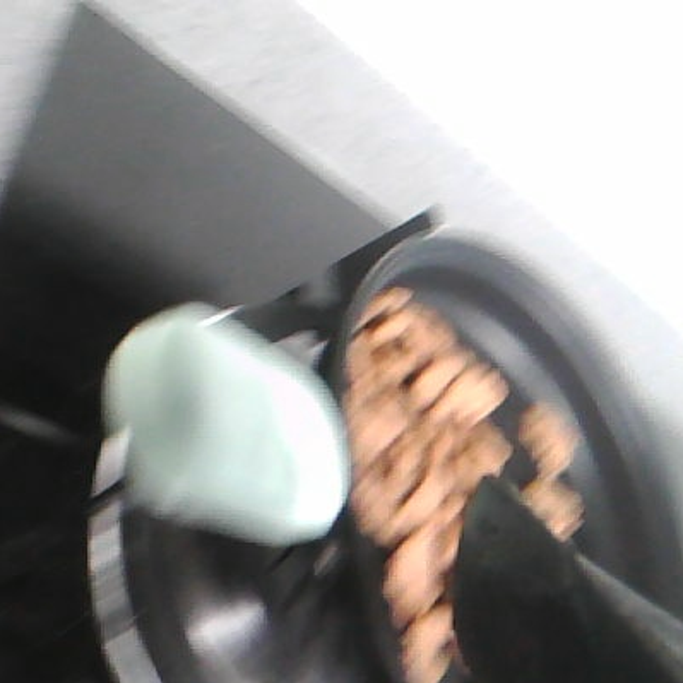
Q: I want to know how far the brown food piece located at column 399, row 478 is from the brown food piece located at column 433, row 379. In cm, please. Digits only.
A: 4.1
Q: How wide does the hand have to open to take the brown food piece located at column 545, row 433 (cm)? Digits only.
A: 2.4
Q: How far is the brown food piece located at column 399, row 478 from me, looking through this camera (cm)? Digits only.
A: 23.7
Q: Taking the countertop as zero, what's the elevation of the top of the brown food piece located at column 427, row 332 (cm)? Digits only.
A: 7.4
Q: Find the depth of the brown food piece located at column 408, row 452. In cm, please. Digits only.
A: 24.2
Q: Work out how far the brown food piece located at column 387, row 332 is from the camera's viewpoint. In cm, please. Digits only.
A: 25.3
